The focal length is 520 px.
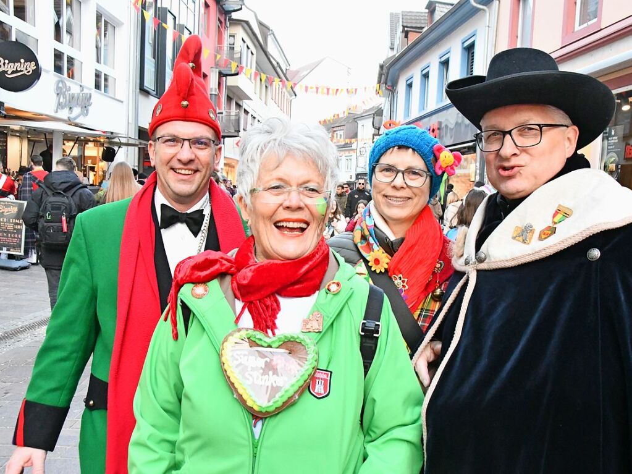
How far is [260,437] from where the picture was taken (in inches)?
54.9

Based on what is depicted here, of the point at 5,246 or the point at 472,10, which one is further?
the point at 472,10

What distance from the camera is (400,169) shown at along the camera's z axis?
2.43m

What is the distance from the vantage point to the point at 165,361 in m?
1.52

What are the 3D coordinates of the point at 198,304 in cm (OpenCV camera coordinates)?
(-34, 19, 150)

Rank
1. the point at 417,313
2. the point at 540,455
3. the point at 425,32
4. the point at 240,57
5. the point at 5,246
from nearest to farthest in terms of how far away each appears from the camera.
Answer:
1. the point at 540,455
2. the point at 417,313
3. the point at 5,246
4. the point at 425,32
5. the point at 240,57

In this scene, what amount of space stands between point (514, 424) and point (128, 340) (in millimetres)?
1308

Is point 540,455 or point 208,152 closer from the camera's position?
point 540,455

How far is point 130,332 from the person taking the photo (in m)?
1.87

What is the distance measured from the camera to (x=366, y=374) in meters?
1.50

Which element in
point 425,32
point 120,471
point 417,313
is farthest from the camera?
point 425,32

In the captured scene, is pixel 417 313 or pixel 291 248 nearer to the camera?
pixel 291 248

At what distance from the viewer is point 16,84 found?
322 inches

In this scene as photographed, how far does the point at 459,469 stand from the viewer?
1565 millimetres

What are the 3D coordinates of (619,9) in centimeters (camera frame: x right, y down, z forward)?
(442, -331, 757)

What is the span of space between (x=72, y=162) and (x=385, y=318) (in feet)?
22.3

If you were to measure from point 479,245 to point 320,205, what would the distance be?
606 millimetres

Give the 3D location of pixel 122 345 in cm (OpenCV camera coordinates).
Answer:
(-69, 39, 185)

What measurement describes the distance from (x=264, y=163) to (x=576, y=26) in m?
9.45

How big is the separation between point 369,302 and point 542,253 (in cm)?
53

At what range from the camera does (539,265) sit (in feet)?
5.10

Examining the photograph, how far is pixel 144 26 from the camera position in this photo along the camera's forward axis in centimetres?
1664

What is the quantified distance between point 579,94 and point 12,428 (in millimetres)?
4066
